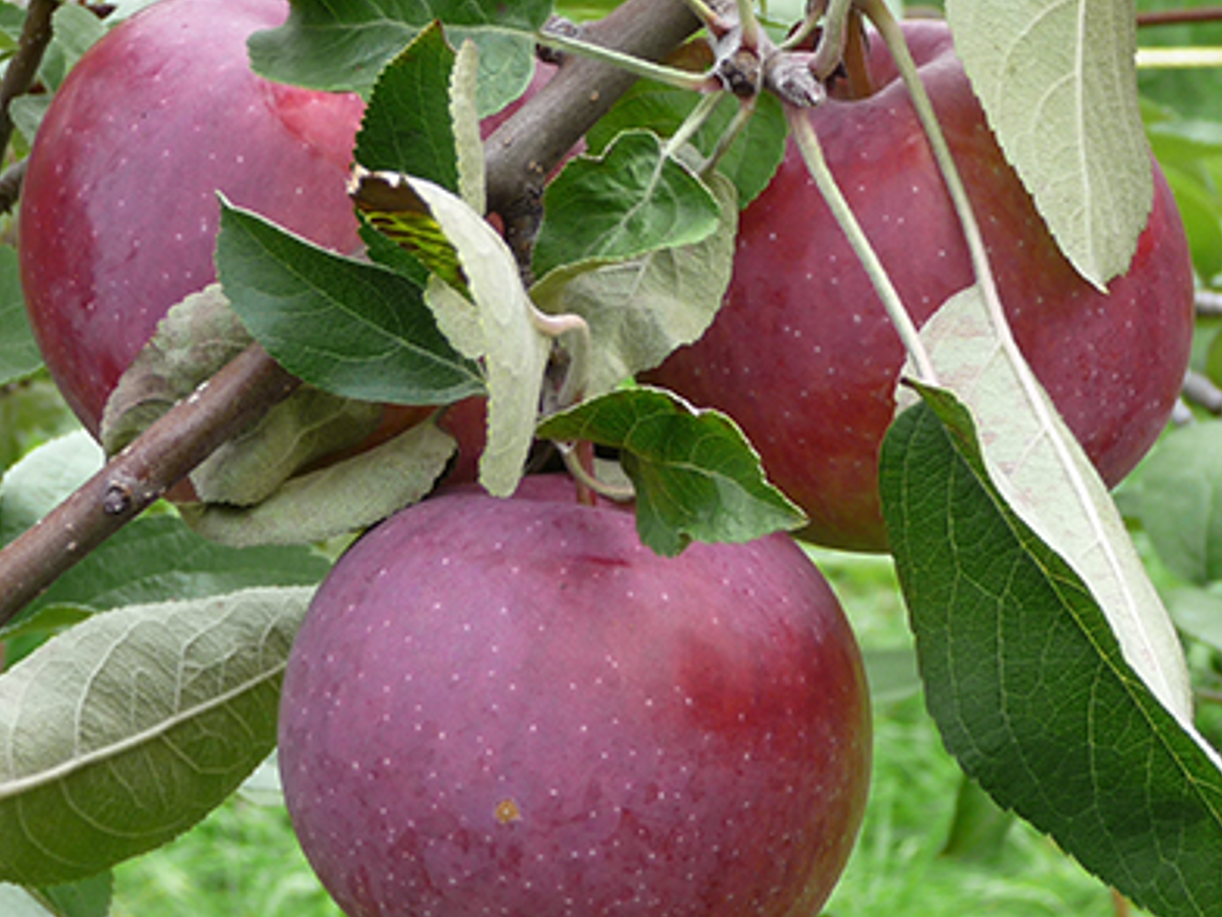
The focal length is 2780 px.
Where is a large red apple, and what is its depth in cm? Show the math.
Pixel: (572, 750)
Opposite edges: (285, 687), (858, 812)
Size in pixels = √((858 − 285)² + (812 − 687)²) = 586 px
True size ≈ 8.0 cm
Depth = focal length × true size / size in pixels = 2780 × 8.0 / 586 = 38.0 cm
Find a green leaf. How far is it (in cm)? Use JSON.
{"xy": [1067, 706], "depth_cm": 36.6}
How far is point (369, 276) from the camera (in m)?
0.376
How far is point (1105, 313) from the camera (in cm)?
40.6
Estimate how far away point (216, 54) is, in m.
0.421
